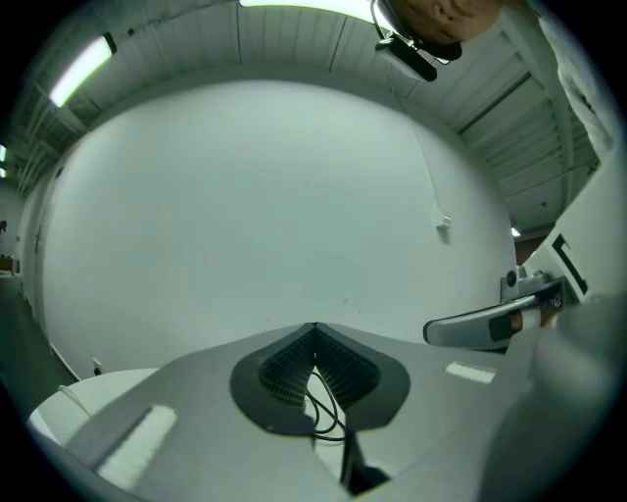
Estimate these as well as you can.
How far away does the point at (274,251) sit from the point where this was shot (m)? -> The depth is 0.441 meters.
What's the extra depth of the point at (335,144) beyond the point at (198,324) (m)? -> Just about 0.191 meters.
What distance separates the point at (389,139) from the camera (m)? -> That's 0.628 meters.
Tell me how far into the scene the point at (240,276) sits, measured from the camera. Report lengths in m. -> Its depth is about 0.411 meters.
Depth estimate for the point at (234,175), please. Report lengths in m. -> 0.456 meters.
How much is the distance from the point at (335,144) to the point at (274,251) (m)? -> Best guess: 0.517 meters.
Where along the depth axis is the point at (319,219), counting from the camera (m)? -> It's about 0.483 meters away.
